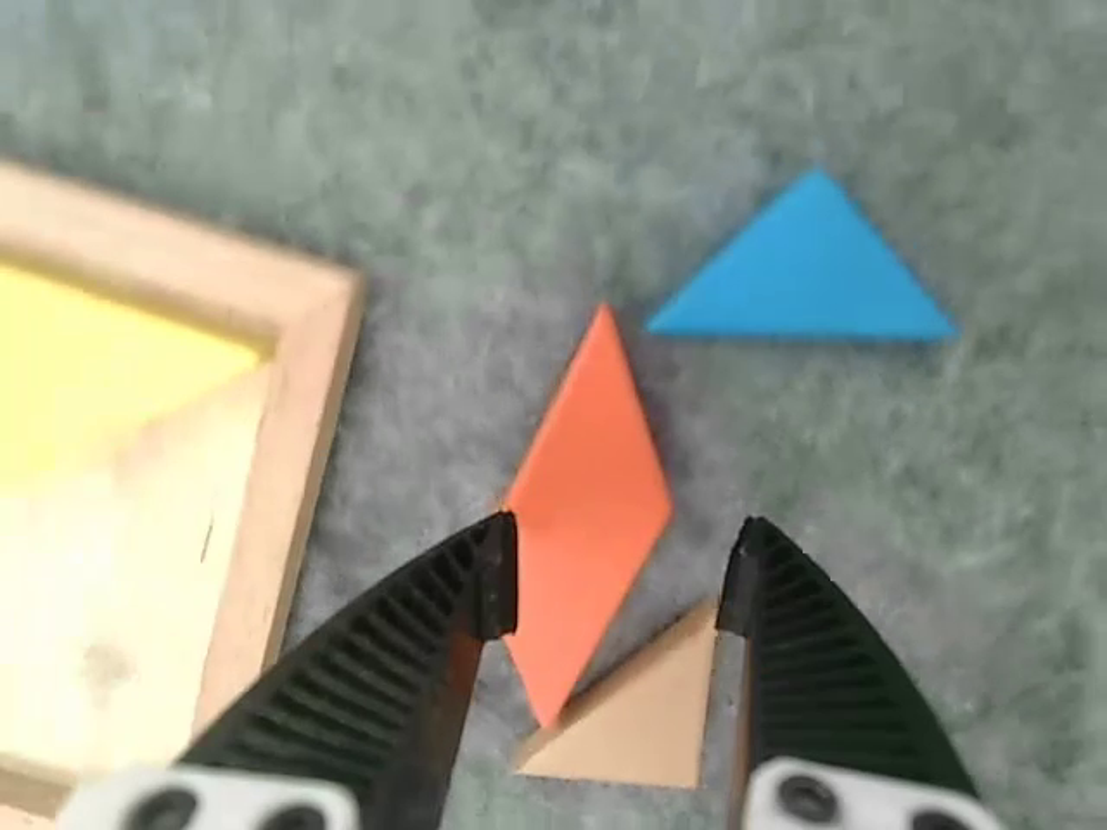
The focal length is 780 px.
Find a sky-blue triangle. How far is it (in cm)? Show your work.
Position in the image: (799, 274)
Opposite edges: (800, 340), (804, 174)
Apparent size = sqrt((804 - 800)**2 + (340 - 174)**2) = 166 px
True size ~ 2.5 cm
Depth = focal length * true size / apparent size = 780 * 2.5 / 166 = 11.7 cm
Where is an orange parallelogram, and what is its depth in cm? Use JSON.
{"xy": [590, 502], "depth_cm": 13.3}
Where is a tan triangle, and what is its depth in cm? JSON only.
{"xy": [649, 720], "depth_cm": 14.3}
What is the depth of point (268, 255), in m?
0.120
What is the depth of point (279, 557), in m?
0.132
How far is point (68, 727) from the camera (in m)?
0.150
